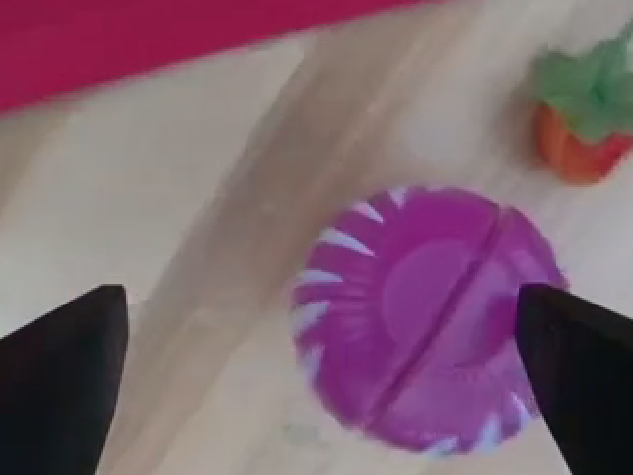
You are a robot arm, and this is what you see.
Q1. I need the approach-axis distance from the fingertips to the magenta produce slice near (422,320). Give it in centimeters.
A1. 0.6 cm

Q2. What lateral correction lines the TCP up with the magenta produce slice near (422,320)? Give it in centimeters.
A2. 1.8 cm to the right

